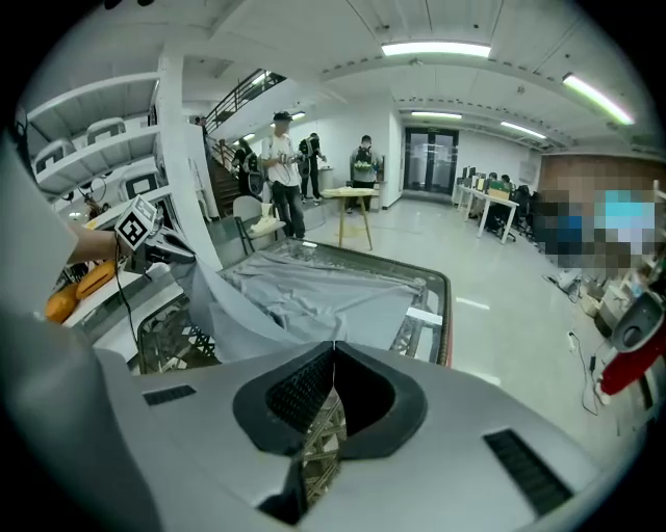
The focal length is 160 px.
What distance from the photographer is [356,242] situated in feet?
7.06

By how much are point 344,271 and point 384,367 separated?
0.35m

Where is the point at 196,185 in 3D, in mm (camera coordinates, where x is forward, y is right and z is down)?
(2463, -2919, -1702)

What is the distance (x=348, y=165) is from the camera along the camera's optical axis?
3523 millimetres

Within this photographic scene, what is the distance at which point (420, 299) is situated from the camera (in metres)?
0.32

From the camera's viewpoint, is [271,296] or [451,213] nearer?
[271,296]

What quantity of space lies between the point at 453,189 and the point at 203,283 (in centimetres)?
661.9

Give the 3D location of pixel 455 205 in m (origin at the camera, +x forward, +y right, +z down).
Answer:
(4.380, 4.096, -2.066)

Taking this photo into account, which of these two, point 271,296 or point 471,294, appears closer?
point 271,296

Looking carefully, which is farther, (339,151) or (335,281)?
(339,151)

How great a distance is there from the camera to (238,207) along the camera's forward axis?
149.7 cm

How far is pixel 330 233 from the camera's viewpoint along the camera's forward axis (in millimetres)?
2494

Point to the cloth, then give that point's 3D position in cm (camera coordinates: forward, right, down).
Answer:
[296, 291], at (34.9, -8.7, 5.8)

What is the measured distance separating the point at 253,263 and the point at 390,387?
50.0cm

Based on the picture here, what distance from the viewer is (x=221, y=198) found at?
120.57 inches

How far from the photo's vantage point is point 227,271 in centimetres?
43.8

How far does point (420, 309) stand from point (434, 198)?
6237mm

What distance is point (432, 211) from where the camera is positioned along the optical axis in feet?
11.73
